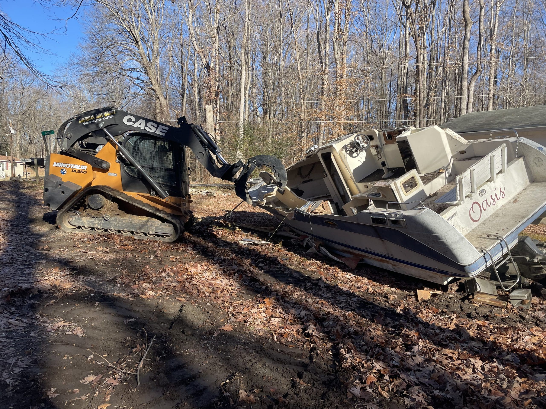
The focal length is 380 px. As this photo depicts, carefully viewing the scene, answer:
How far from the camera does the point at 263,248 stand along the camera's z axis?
8.55m

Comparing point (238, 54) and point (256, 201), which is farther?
point (238, 54)

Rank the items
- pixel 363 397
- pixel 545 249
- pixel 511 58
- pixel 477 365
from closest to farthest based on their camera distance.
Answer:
pixel 363 397 < pixel 477 365 < pixel 545 249 < pixel 511 58

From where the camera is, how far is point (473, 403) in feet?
10.6

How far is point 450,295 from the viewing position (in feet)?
19.4

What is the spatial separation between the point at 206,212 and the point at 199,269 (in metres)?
6.62

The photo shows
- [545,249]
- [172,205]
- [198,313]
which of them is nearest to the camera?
[198,313]

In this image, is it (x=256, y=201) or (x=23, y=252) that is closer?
(x=23, y=252)

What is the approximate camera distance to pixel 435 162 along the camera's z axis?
7887 millimetres

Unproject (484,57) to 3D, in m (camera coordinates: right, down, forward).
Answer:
(18.74, -13.04, 33.41)

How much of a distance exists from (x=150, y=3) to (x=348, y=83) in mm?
15472

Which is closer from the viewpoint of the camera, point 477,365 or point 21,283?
point 477,365

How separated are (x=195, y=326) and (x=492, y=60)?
93.8 ft

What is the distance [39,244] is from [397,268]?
267 inches

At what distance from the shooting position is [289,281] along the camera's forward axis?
6.55m

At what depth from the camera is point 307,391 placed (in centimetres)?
334

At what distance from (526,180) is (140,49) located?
24220 millimetres

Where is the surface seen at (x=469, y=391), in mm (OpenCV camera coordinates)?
(1766, 1682, 3381)

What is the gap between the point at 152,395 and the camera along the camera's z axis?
3166mm

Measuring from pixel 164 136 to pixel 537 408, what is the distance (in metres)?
7.47

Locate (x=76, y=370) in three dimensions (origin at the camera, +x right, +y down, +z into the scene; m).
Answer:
(-1.75, 1.48, 3.35)

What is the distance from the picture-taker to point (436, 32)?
32.7 metres

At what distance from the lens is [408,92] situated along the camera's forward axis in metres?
36.7
